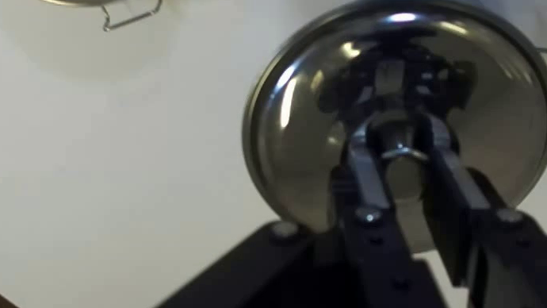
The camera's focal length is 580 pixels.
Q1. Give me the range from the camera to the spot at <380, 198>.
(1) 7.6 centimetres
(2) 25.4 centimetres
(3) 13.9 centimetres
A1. (3)

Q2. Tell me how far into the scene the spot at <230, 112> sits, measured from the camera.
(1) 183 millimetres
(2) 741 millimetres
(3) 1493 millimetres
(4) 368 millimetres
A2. (4)

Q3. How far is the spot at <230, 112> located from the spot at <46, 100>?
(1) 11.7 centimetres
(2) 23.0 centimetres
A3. (1)

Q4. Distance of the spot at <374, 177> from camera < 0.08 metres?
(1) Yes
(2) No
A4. (2)

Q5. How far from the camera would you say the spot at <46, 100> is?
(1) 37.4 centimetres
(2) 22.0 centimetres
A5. (1)

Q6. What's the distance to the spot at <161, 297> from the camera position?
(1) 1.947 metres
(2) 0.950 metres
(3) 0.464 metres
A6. (3)

